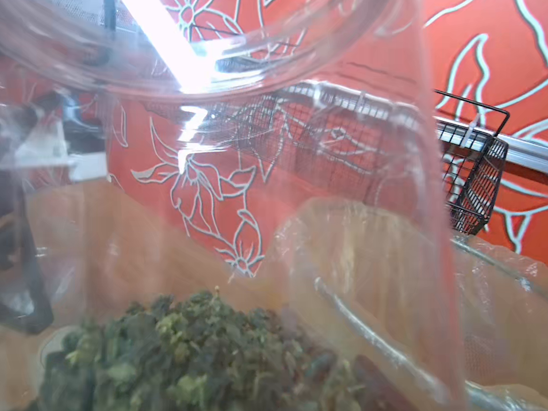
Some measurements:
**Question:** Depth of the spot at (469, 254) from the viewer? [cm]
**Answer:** Around 40.3 cm.

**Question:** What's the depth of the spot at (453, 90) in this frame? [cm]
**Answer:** Approximately 52.6 cm.

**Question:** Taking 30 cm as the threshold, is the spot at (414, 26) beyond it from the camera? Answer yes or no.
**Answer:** yes

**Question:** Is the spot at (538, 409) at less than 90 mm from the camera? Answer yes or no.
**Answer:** no

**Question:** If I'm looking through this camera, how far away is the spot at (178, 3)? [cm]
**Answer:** Depth: 68.3 cm.

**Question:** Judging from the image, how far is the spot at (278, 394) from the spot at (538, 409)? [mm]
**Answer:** Around 140 mm, point to point.

